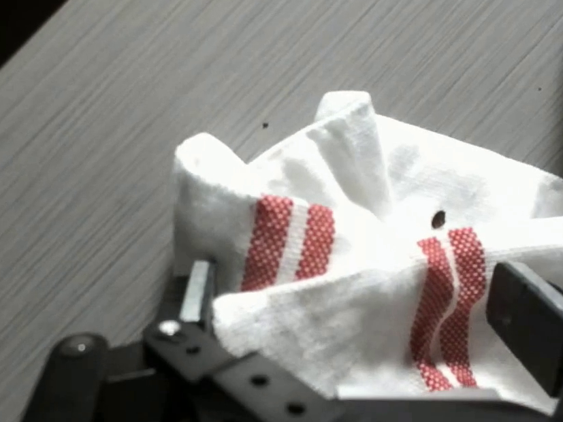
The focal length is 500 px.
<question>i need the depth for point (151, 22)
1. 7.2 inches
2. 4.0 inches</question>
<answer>1</answer>
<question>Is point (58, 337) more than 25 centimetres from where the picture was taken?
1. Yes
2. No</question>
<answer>2</answer>
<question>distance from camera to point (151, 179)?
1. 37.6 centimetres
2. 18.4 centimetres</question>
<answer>2</answer>
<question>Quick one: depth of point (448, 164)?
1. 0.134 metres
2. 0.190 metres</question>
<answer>2</answer>
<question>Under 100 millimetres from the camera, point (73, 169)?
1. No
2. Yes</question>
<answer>1</answer>
